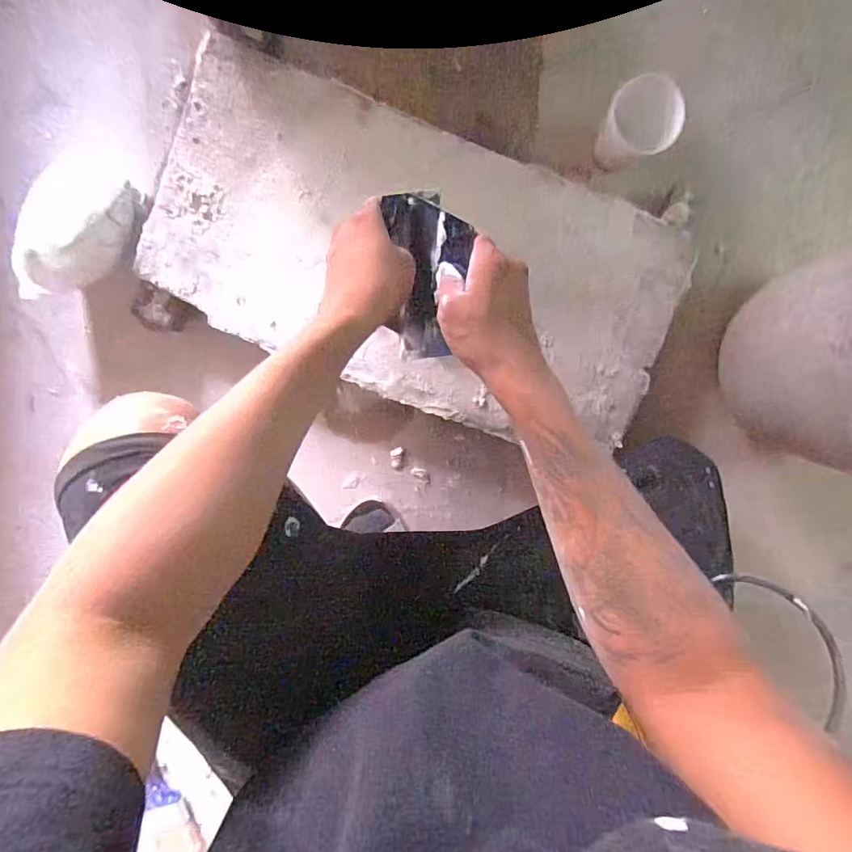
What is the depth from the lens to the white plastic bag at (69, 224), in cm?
56.2
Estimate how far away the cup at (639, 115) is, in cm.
57.3
